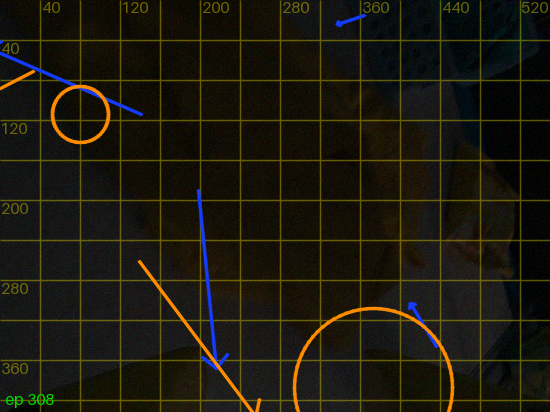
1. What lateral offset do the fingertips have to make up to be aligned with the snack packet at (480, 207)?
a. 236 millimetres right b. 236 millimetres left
a
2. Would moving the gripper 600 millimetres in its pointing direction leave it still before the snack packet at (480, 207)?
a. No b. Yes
a
